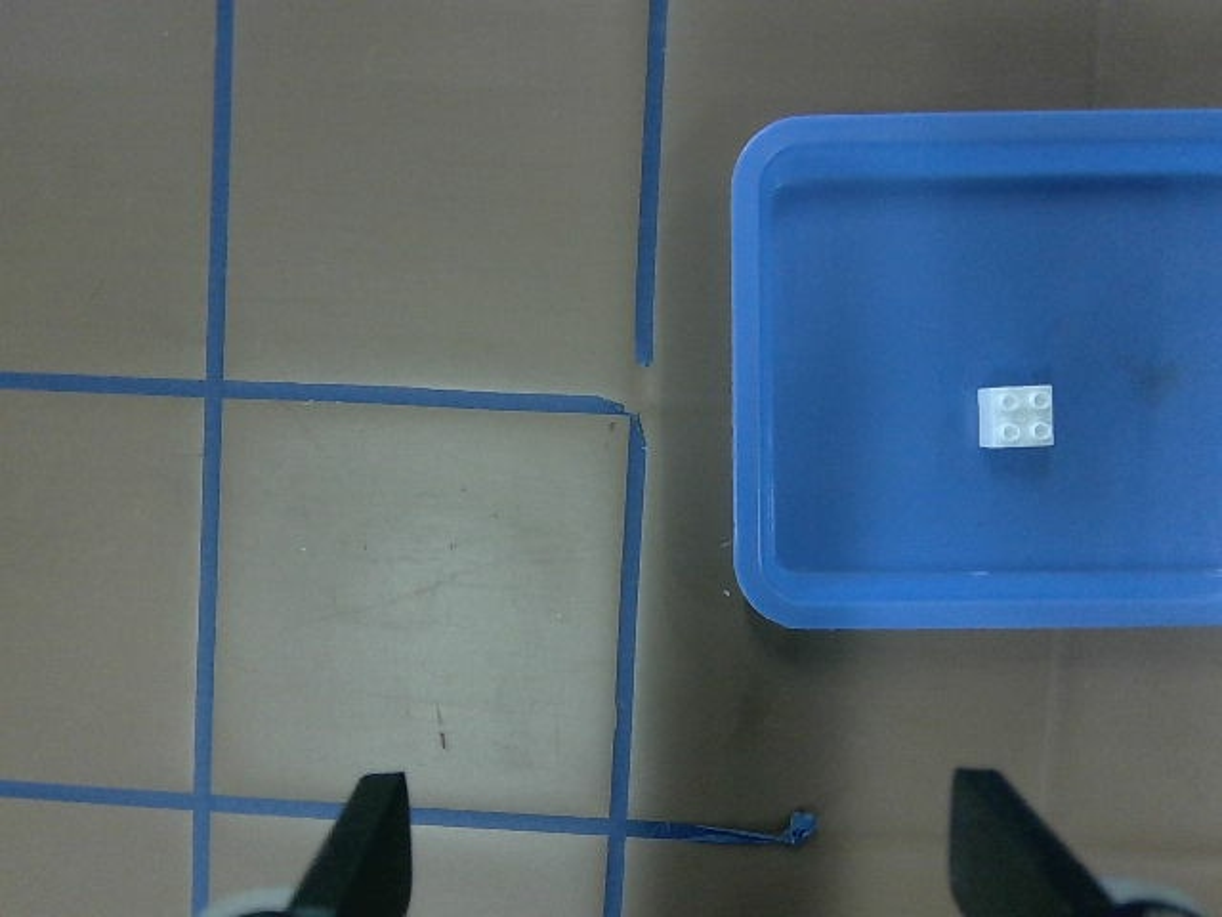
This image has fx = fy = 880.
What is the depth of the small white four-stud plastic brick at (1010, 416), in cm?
45.3
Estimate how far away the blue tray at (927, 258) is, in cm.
45.2
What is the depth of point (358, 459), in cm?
50.1
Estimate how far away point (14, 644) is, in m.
0.514
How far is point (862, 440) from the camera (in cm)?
48.9
